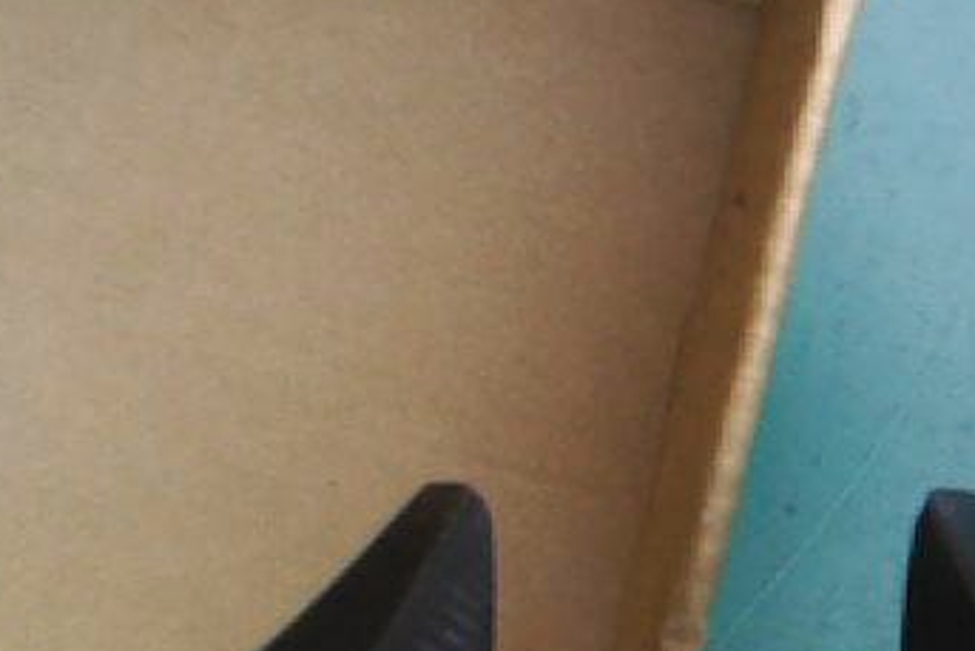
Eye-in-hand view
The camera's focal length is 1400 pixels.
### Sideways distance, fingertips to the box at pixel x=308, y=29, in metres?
It comes to 0.069 metres to the left.

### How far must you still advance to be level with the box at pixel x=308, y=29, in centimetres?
14.4 centimetres or so.

